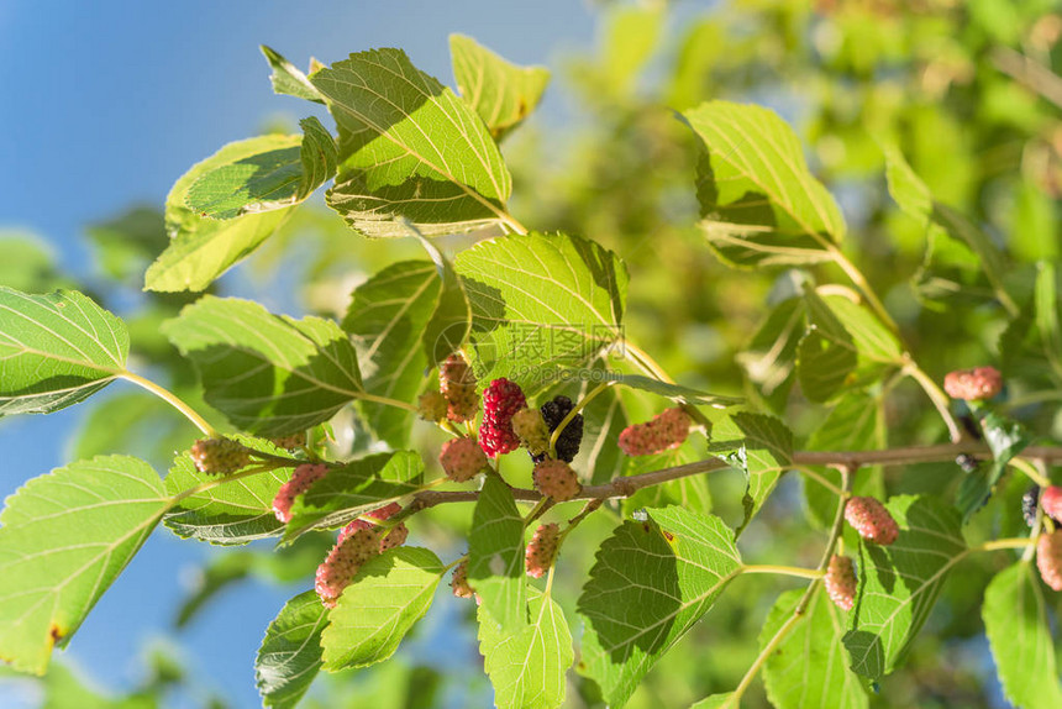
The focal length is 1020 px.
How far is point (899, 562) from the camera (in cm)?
27.2
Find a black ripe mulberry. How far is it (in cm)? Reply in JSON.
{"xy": [569, 430], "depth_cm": 25.3}
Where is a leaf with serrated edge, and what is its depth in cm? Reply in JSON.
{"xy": [267, 364], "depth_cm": 21.5}
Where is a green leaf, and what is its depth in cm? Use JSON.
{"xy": [409, 151], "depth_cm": 24.8}
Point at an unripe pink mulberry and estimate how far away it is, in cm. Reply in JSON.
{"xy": [346, 561], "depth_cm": 23.5}
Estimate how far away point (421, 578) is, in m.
0.240
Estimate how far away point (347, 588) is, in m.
0.231
